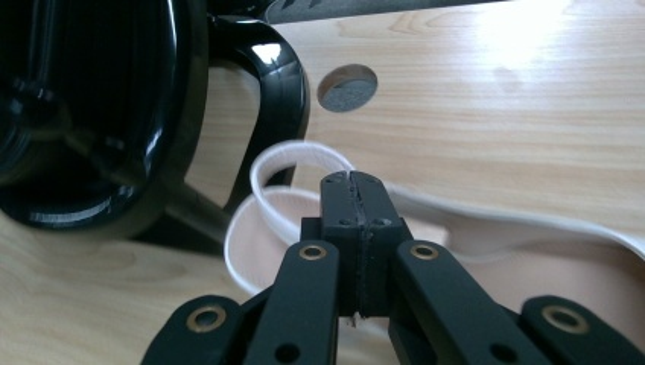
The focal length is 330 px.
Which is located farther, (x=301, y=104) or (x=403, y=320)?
(x=301, y=104)

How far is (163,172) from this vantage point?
0.13 m

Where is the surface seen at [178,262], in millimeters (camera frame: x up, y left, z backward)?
(-57, 102, -236)

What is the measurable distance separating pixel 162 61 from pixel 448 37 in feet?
0.69

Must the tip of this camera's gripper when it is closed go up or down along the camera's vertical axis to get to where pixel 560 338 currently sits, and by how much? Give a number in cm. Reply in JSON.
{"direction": "down", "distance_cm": 1.8}

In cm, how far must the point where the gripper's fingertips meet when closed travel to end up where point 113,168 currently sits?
8.5

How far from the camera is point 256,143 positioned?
25.0 cm

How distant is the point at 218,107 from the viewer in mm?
299

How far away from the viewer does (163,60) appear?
5.29 inches

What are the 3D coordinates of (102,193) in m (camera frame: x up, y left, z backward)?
(-0.005, 0.091, -0.136)

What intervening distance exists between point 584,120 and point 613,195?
0.05 metres

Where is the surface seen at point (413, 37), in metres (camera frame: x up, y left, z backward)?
(0.116, -0.073, -0.264)

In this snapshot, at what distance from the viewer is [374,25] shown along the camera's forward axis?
0.934ft

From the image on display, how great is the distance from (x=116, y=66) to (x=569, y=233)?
8.89 inches

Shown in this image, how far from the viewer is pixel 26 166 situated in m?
0.12

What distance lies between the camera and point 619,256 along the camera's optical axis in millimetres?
158

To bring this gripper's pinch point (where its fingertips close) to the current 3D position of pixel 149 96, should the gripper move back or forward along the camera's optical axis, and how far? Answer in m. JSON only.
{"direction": "forward", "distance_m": 0.022}

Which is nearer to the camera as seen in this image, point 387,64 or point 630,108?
point 630,108

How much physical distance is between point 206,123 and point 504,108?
9.26 inches

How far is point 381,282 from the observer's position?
0.267ft

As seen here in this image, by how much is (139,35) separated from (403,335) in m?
0.15

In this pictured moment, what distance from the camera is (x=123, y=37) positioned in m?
0.14

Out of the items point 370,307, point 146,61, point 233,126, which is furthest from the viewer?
point 233,126

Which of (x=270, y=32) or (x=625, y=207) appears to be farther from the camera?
(x=270, y=32)

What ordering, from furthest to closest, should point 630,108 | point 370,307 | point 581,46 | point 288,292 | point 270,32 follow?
1. point 270,32
2. point 581,46
3. point 630,108
4. point 370,307
5. point 288,292

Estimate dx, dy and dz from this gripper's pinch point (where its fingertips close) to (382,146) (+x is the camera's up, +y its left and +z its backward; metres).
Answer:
(0.031, -0.033, -0.115)

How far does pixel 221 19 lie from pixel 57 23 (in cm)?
25.4
